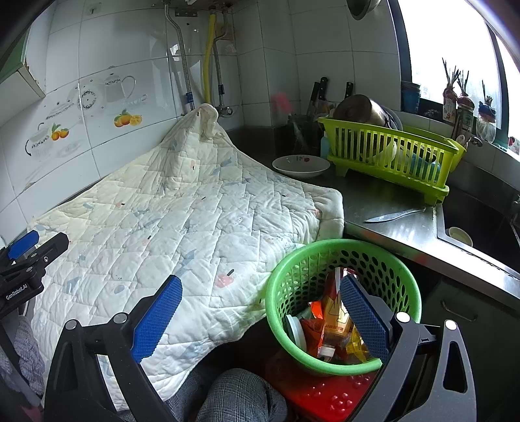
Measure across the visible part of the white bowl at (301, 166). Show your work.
Physical size: about 18.1 cm
Edges: (272, 167), (329, 167)
Size in pixels = 329 - 272 = 57 px
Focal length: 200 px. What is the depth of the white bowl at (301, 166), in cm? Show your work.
Depth = focal length * physical size / size in pixels = 200 * 18.1 / 57 = 63.5 cm
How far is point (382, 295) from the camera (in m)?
0.350
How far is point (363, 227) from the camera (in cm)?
37.1
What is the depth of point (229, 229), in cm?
38.9
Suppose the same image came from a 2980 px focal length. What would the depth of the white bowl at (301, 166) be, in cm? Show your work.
Depth = focal length * physical size / size in pixels = 2980 * 18.1 / 57 = 946.3 cm
